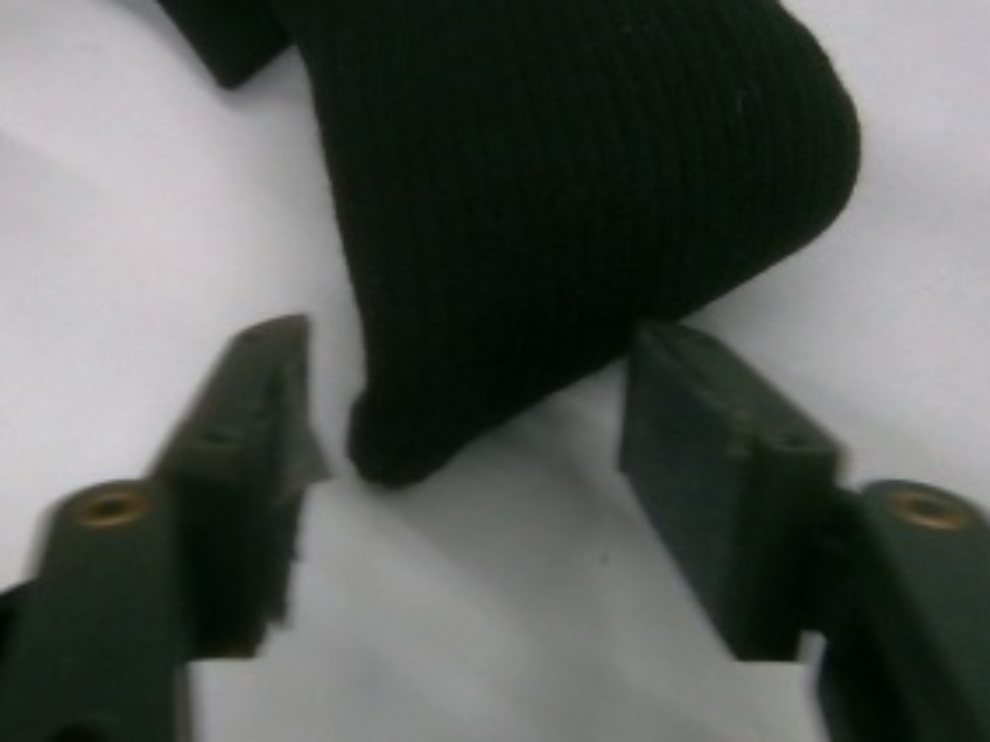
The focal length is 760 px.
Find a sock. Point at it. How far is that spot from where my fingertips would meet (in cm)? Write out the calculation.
Where the fingertips would meet: at (457, 366), depth ~ 11.2 cm
Sock: at (585, 113), depth ~ 10.3 cm
Forward = object depth - fingertip depth = 10.3 - 11.2 = -0.9 cm
Right of the fingertips ~ 1.7 cm
Down from the fingertips ~ -3.5 cm
Total distance = sqrt(forward**2 + right**2 + down**2) = sqrt((-0.9)**2 + 1.7**2 + (-3.5)**2) = 4.0 cm
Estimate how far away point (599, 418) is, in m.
0.123
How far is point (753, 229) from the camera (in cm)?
10.7
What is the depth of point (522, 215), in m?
0.101
